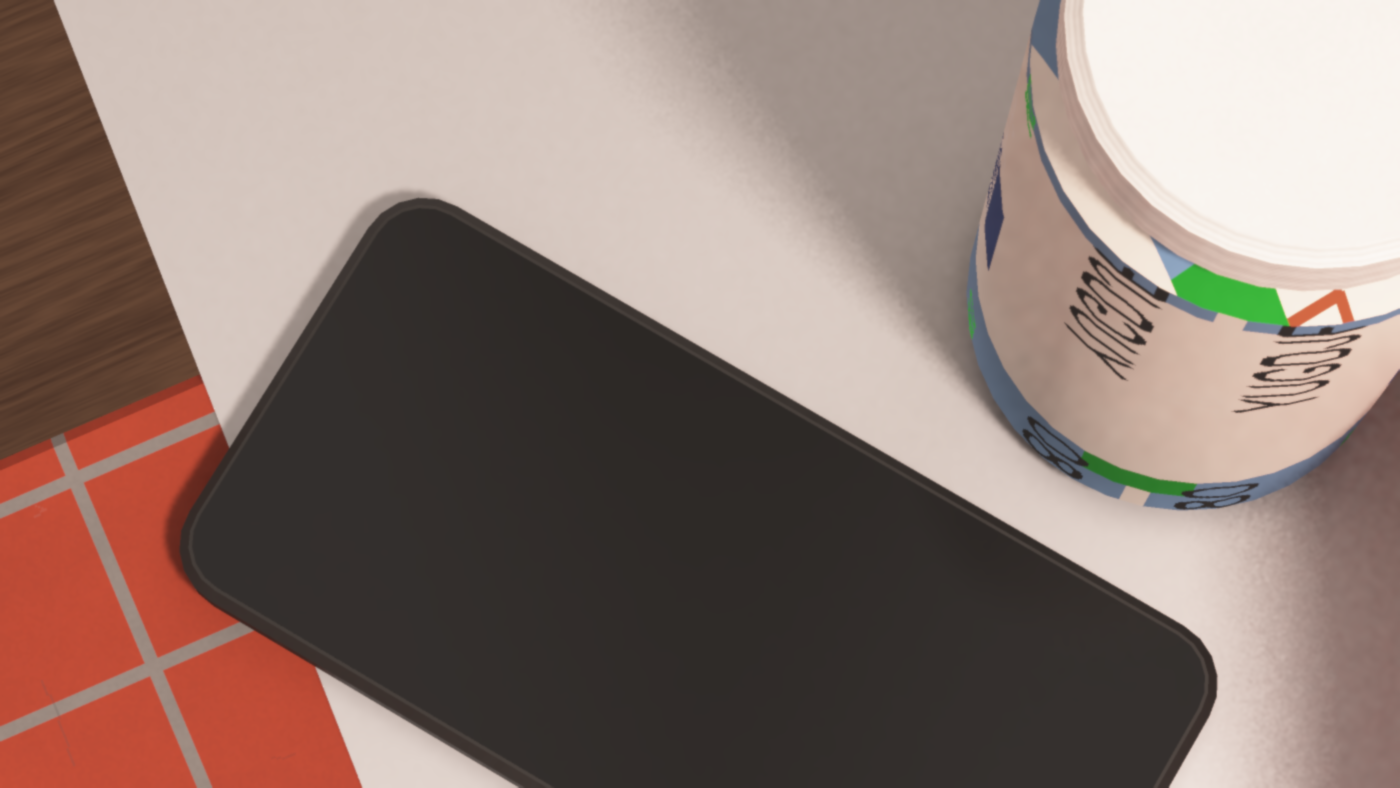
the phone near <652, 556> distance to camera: 59 centimetres
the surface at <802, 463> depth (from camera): 60 centimetres
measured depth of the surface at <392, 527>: 60 centimetres
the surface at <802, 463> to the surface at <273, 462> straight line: 8 centimetres
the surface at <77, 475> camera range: 61 centimetres
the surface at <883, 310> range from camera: 61 centimetres
